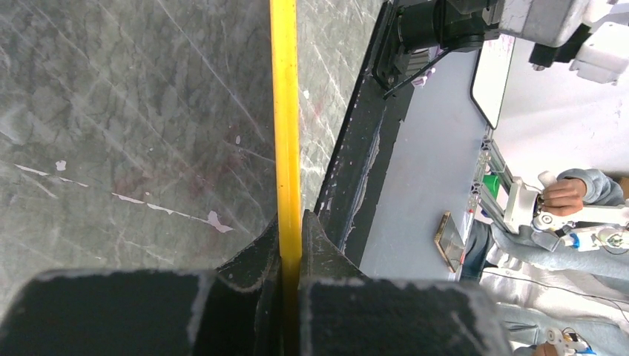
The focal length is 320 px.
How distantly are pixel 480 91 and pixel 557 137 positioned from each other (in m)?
1.044

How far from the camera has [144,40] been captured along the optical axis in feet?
0.814

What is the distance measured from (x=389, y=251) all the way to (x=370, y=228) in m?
0.079

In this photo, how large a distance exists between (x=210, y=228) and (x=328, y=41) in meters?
0.259

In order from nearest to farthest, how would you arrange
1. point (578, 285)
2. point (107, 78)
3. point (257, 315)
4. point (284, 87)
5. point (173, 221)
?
point (257, 315) < point (284, 87) < point (107, 78) < point (173, 221) < point (578, 285)

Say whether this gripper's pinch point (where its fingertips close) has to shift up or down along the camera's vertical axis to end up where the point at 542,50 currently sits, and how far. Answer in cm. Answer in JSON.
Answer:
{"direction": "up", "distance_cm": 6.9}

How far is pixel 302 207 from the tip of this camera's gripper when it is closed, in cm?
24.1

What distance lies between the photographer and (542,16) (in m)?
0.111

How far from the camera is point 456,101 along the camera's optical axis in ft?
2.220

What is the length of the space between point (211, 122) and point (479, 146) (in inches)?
28.45

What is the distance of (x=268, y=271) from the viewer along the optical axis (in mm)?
79

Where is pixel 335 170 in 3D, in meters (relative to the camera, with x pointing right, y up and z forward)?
(0.029, 0.013, 0.424)

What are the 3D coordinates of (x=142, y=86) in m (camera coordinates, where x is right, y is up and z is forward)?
(-0.135, 0.074, 0.250)

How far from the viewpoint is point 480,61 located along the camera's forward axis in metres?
0.735

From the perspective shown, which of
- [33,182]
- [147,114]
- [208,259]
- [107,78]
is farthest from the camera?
[208,259]

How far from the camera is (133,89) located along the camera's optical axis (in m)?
0.247

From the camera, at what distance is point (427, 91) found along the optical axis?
57.9cm

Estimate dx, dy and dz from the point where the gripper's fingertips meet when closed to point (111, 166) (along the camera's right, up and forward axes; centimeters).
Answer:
(-14.8, 2.8, 9.2)

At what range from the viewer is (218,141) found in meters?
0.302

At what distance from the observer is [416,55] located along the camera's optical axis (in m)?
0.505

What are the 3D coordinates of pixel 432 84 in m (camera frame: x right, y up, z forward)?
(0.221, 0.177, 0.593)

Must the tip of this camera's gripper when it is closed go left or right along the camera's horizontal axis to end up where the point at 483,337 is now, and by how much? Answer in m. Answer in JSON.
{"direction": "right", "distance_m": 0.023}

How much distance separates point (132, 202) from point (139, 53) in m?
0.117

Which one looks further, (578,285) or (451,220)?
(578,285)

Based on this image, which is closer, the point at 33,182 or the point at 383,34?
the point at 33,182

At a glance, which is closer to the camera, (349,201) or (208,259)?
(208,259)

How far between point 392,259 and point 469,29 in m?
0.364
